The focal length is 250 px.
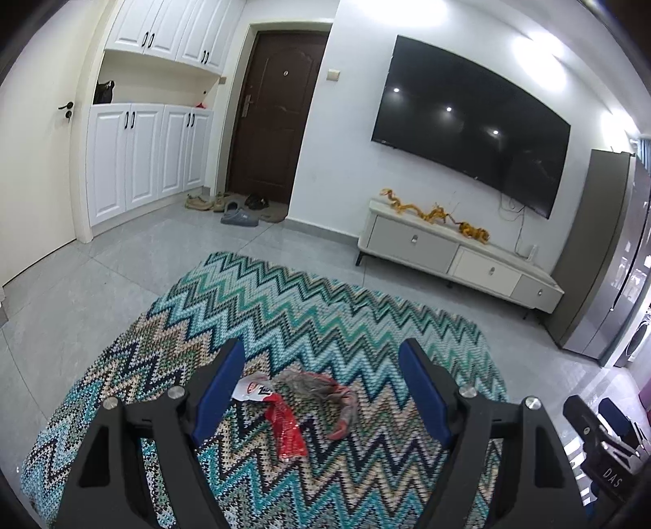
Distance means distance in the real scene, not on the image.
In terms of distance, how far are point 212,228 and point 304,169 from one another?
2.681ft

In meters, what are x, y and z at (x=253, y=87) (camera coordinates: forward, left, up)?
(2.029, 0.722, 1.981)

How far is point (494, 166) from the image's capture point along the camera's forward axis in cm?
135.5

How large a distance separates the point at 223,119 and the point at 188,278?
2396 mm

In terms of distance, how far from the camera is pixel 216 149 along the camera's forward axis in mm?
2194

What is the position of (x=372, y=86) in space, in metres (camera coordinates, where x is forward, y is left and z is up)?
(1.367, -0.358, 1.321)

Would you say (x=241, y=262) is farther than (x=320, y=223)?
No

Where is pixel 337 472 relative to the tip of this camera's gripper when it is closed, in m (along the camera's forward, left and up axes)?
(0.061, -0.016, -0.162)

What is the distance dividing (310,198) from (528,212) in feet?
5.897

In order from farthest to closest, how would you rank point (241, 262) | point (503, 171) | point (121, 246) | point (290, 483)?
point (503, 171), point (121, 246), point (241, 262), point (290, 483)

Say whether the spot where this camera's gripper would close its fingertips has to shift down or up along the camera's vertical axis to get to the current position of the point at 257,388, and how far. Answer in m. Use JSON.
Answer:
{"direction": "down", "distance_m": 0.093}

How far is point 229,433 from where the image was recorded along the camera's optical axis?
0.671ft

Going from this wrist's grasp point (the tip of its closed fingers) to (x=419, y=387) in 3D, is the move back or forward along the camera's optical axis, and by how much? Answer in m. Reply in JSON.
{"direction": "back", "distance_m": 0.043}

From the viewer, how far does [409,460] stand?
0.685 ft

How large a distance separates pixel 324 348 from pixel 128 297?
3.521ft

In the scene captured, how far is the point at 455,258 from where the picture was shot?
4.989 feet

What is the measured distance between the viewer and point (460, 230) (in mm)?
1578

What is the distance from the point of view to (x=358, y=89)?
1403 millimetres

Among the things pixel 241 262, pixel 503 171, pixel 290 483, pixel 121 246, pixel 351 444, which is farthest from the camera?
pixel 503 171

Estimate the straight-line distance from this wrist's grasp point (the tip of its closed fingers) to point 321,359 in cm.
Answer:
20.8

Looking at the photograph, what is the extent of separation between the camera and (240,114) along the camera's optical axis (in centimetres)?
219.1

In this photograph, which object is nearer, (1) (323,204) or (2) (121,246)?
(2) (121,246)

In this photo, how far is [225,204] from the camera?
6.769 feet

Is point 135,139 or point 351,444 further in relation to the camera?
point 135,139

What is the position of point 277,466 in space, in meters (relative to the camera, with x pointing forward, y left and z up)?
(0.186, 0.043, -0.186)

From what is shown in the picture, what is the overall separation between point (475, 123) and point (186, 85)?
2.486 metres

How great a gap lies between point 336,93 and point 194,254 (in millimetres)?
1467
